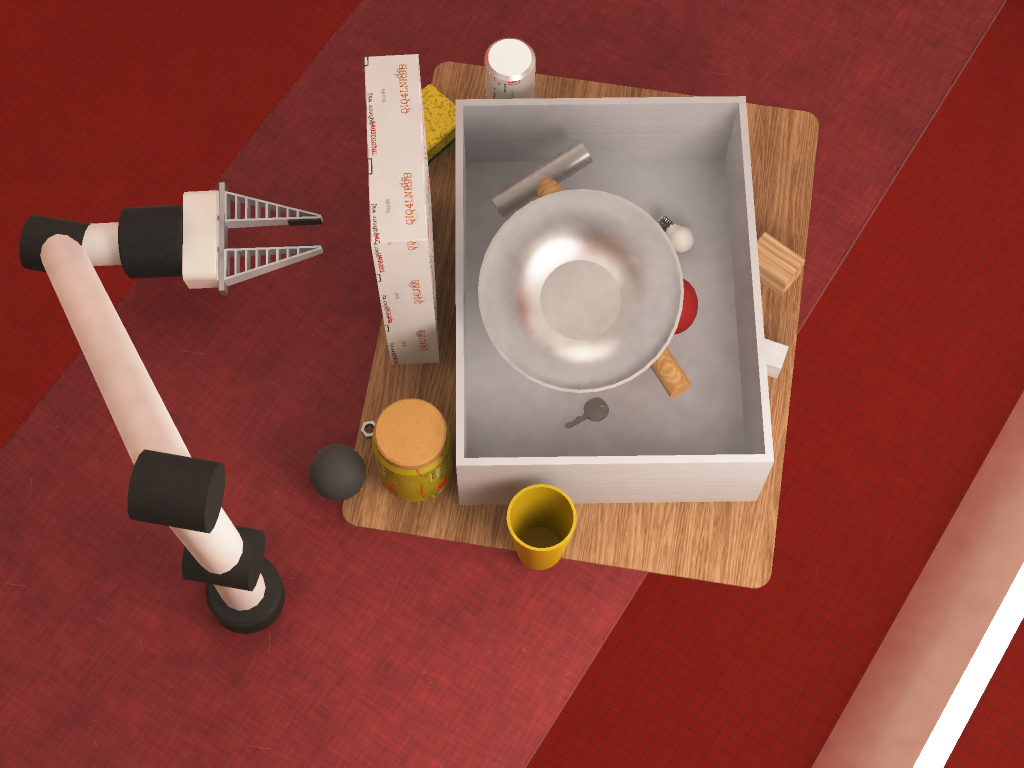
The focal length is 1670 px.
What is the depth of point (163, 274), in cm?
170.3
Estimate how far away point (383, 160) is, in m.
1.511
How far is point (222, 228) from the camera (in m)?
1.707
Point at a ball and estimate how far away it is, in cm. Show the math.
Position in the image: (337, 472)
Edges: (309, 472), (365, 472)
Size in pixels = 365 - 309 = 56 px
Actual size ~ 5.5 cm
Depth = focal length * actual size / size in pixels = 1670 * 5.5 / 56 = 164.0 cm
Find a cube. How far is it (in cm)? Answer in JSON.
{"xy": [774, 357], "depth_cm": 171.6}
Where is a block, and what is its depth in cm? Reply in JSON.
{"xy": [777, 264], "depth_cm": 174.8}
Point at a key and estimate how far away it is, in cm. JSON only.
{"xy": [591, 412], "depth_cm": 171.5}
